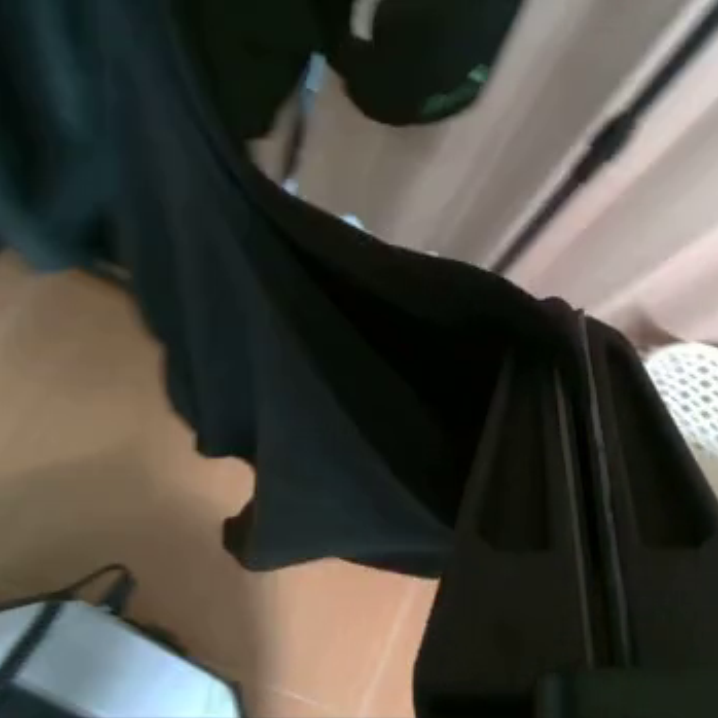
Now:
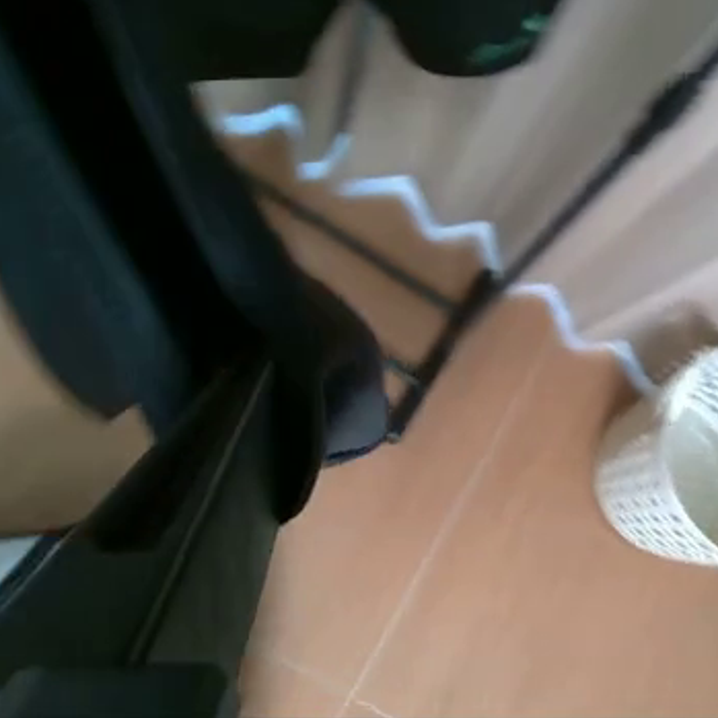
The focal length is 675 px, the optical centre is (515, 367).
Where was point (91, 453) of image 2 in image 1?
[76, 516]
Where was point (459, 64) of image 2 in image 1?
[412, 116]
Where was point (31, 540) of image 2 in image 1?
[40, 603]
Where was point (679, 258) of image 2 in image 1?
[622, 268]
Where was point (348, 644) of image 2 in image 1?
[351, 670]
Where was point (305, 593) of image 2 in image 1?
[304, 626]
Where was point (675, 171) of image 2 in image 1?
[610, 191]
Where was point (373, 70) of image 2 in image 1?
[321, 122]
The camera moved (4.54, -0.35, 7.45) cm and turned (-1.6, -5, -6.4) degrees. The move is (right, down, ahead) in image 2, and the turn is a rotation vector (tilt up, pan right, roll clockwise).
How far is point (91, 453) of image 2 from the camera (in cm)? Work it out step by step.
Same point in image 1: (76, 516)
Lens distortion: small
Corrected for the turn = (76, 516) rotated by (1.6, 5, 6.4) degrees = (145, 446)
Shift in x = 145 - 91 = 54 px
Pixels from centre = 145 - 515 = -370 px
Depth = (focal length × move right - pixels from centre × move ahead) / shift = (675 × 4.54 - (-370) × 7.45) / 54 = (3064.5 - (-2756.5)) / 54 = 5821 / 54 = 107.8 cm
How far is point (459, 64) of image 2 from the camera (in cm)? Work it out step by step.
Same point in image 1: (412, 116)
Lens distortion: small
Corrected for the turn = (412, 116) rotated by (1.6, 5, 6.4) degrees = (500, 90)
Shift in x = 500 - 459 = 41 px
Pixels from centre = 500 - 515 = -15 px
Depth = (focal length × move right - pixels from centre × move ahead) / shift = (675 × 4.54 - (-15) × 7.45) / 41 = (3064.5 - (-111.75)) / 41 = 3176.25 / 41 = 77.5 cm
